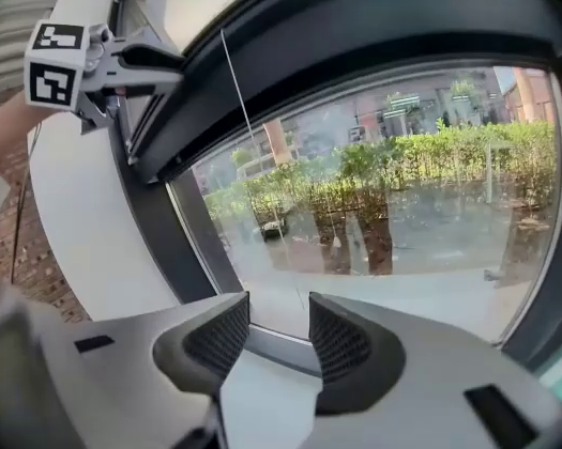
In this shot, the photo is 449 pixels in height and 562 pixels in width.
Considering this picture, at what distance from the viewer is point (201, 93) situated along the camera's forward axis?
156mm

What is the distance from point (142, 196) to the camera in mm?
378

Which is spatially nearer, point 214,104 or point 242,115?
point 214,104

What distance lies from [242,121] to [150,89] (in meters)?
0.131

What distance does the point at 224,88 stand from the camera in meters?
0.143

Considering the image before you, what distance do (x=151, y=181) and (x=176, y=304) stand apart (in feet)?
1.325

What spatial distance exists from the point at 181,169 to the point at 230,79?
0.297m

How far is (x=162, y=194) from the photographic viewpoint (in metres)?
0.425

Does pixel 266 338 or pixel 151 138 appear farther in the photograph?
pixel 266 338

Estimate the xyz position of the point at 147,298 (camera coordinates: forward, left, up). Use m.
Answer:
(0.389, 0.407, -0.235)

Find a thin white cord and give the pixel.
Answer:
[240, 97]

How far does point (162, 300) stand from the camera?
42.8 cm

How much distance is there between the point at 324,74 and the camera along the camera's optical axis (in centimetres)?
12.9

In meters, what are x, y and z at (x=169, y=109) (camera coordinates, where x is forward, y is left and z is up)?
(0.187, 0.175, 0.178)

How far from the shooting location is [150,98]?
0.565ft

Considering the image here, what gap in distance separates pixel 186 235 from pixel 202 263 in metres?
0.114

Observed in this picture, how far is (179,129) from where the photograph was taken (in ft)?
0.666
